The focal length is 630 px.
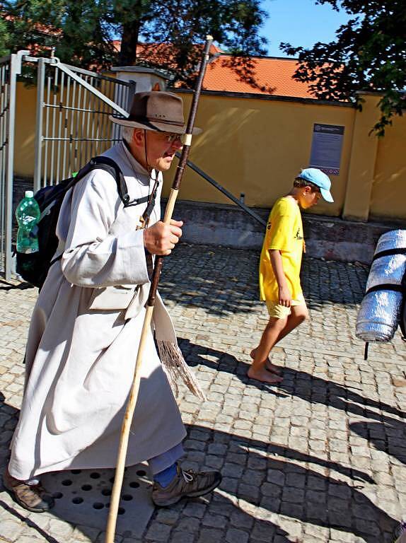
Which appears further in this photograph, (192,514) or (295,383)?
(295,383)

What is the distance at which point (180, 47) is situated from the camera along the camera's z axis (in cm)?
1139

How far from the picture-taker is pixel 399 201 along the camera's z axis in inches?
399

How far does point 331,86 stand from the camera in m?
12.5

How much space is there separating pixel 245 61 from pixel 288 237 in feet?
27.9

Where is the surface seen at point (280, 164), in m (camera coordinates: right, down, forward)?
(1.29, -1.79, 10.48)

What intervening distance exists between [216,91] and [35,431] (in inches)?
333

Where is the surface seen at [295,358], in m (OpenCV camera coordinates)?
(0.81, 0.76, 5.50)

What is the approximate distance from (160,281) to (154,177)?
15.5 feet

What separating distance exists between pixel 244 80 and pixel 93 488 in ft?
34.7

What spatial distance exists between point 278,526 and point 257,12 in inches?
388

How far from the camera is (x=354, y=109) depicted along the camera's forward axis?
32.9 ft

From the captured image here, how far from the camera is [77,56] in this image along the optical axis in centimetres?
1058

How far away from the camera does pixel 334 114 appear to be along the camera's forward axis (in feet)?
33.2

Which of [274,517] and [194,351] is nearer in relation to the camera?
[274,517]

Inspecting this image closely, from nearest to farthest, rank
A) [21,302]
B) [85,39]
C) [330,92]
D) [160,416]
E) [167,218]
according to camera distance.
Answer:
[167,218] < [160,416] < [21,302] < [85,39] < [330,92]

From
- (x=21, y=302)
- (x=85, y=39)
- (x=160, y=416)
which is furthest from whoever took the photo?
(x=85, y=39)

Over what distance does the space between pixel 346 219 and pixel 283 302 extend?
19.4 feet

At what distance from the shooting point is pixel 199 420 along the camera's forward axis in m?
4.11

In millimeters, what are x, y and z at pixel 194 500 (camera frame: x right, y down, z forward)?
(-45, 1166, 3197)

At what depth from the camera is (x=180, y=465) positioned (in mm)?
3572

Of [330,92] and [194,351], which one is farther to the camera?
[330,92]

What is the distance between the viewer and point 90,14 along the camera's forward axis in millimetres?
9555
